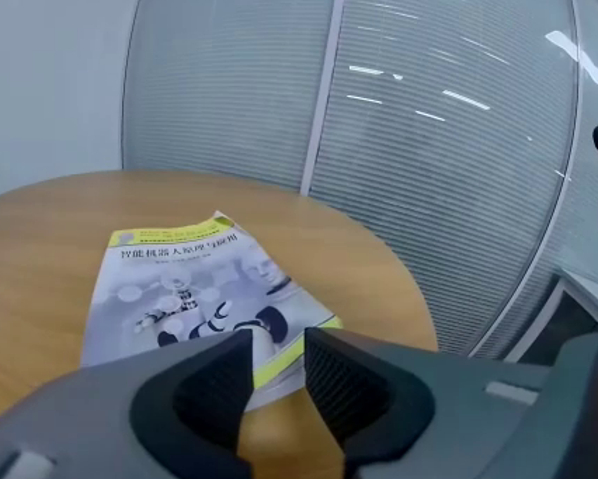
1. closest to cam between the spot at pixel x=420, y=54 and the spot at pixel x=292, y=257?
the spot at pixel x=292, y=257
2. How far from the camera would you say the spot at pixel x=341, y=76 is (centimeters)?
63.9 cm
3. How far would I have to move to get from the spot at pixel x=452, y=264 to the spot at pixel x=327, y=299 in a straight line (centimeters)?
83.3 cm
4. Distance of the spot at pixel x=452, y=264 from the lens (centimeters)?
80.6 cm
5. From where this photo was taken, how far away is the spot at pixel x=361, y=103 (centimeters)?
66.6 cm
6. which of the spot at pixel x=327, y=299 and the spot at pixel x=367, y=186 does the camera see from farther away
the spot at pixel x=367, y=186
